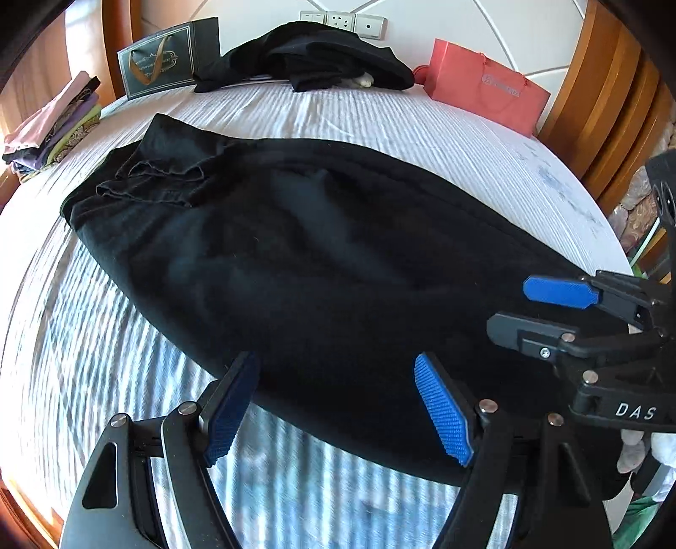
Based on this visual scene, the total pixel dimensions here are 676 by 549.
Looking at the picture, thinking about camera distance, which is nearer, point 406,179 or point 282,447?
point 282,447

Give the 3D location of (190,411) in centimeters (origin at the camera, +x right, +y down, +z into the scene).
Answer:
(-4.5, 3.9, 6.6)

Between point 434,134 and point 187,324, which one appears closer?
point 187,324

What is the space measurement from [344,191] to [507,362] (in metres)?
0.171

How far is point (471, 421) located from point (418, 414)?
5.9cm

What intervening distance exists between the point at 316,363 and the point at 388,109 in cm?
39.3

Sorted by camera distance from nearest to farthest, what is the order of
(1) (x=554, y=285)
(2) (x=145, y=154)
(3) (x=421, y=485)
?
(3) (x=421, y=485), (1) (x=554, y=285), (2) (x=145, y=154)

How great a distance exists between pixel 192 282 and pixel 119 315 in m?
0.069

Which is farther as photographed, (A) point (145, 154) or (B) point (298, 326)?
(A) point (145, 154)

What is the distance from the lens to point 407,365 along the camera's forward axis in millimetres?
131

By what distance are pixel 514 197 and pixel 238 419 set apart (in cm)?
34.6

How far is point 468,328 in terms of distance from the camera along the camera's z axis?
0.145 m

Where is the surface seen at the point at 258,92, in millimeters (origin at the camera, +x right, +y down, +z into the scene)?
(-132, -345, 351)

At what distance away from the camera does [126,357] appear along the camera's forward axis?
12.5 cm

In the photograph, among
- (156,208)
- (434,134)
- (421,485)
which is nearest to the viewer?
(421,485)

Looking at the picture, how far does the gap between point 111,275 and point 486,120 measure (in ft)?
2.164

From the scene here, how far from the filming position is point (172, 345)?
13.5 cm

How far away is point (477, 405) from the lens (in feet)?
0.229

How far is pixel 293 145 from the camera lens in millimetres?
212

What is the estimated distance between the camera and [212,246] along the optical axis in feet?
0.527

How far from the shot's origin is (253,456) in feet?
0.361

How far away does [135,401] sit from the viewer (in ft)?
0.370

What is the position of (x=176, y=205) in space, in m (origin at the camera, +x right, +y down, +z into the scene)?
(-0.130, -0.067, 0.179)
